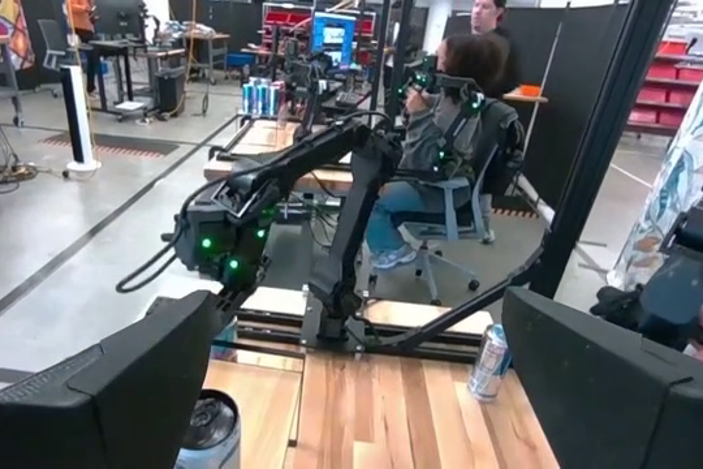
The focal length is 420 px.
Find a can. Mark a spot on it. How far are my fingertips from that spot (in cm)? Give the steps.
Where the fingertips would meet: at (356, 312), depth ≈ 11.0 cm
Can: at (492, 362), depth ≈ 72.2 cm
Forward = object depth - fingertip depth = 72.2 - 11.0 = 61.2 cm
Right of the fingertips ≈ 29.1 cm
Down from the fingertips ≈ 19.5 cm
Straight-line distance = √(forward² + right² + down²) = √(61.2² + 29.1² + 19.5²) = 70.5 cm
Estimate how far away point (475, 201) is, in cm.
222.2
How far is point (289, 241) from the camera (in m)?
2.903
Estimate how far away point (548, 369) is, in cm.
8.6
